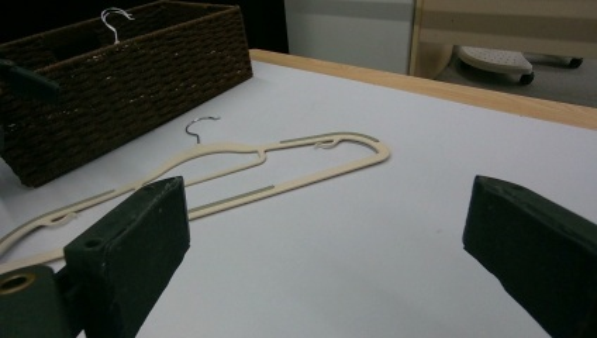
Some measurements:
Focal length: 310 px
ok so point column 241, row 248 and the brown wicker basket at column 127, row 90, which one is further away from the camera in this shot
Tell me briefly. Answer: The brown wicker basket at column 127, row 90, I'd say.
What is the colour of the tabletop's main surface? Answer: The main surface of the tabletop is white.
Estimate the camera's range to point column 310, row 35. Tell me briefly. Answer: Maybe 161.7 cm.
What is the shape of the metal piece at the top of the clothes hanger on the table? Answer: The metal piece is shaped like a curved hook.
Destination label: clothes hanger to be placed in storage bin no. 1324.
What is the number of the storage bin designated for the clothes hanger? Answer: Bin no. 1324
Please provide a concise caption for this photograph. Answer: A clothes hanger lies on a table beside a woven basket, with dark gripper jaws in the foreground.
